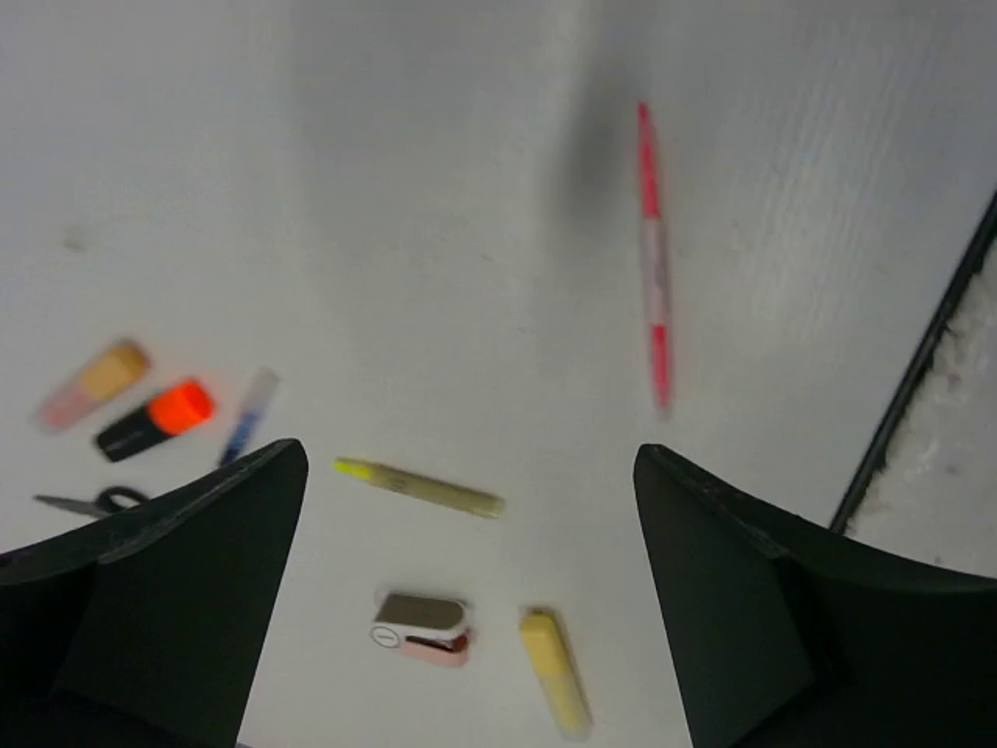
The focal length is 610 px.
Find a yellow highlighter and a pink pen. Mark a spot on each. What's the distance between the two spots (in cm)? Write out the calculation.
Yellow highlighter: pixel (465, 499), depth ~ 35.8 cm
Pink pen: pixel (651, 232), depth ~ 26.4 cm
Gap across the image ~ 15.8 cm
Depth gap = 35.8 - 26.4 = 9.4 cm
Straight-line distance = sqrt(gap across the image**2 + depth gap**2) = sqrt(15.8**2 + 9.4**2) = 18.4 cm
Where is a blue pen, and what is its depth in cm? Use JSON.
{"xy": [265, 382], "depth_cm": 35.5}
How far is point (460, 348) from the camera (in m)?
0.313
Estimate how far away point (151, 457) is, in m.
0.410
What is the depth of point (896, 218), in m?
0.238
